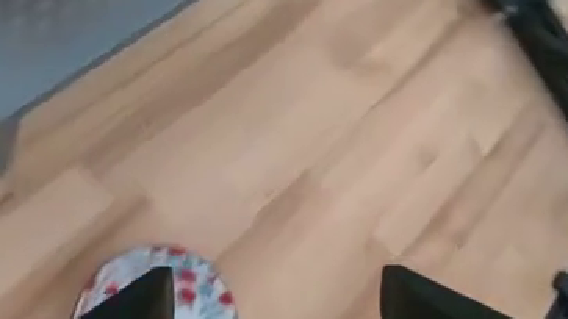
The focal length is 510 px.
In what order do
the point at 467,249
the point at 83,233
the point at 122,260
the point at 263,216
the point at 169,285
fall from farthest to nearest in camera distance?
the point at 467,249 > the point at 263,216 > the point at 83,233 > the point at 122,260 > the point at 169,285

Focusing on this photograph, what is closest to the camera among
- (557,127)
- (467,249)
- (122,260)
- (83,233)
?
(122,260)

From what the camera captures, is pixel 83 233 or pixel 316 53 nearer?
pixel 83 233

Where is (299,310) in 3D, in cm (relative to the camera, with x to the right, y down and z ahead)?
(1.4, 13.8, 45.5)

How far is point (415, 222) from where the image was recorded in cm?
54.8

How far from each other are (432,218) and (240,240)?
0.232 m

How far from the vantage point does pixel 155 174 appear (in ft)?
1.357

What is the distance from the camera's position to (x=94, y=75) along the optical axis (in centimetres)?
40.5

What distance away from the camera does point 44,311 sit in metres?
0.347

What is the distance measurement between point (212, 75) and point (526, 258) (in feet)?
1.431

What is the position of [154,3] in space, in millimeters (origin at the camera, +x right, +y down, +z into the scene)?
(-71, -84, 276)

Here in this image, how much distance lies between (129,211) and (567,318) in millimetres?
557

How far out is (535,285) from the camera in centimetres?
62.4

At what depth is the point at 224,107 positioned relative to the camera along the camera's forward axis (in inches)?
18.15

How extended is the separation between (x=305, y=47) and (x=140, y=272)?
0.287 metres

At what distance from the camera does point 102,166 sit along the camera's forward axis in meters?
0.392

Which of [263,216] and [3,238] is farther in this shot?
[263,216]

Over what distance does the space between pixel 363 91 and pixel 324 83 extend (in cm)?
4.9

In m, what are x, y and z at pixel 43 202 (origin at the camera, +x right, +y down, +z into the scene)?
(-0.181, 0.032, 0.363)

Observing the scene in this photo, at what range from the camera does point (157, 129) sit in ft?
1.388

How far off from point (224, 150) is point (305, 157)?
0.279 feet

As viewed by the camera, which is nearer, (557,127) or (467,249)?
(467,249)

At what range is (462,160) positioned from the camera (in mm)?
603
